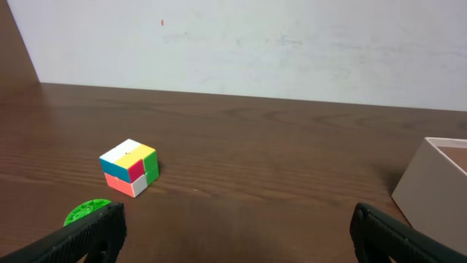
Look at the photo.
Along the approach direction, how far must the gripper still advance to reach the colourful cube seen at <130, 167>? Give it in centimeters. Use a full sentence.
In the pointing direction, the distance still to close between the jaws and the colourful cube seen at <130, 167> is 16.8 centimetres.
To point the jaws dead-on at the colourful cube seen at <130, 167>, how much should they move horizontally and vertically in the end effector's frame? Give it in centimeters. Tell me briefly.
Move 12.6 centimetres left and 9.3 centimetres down.
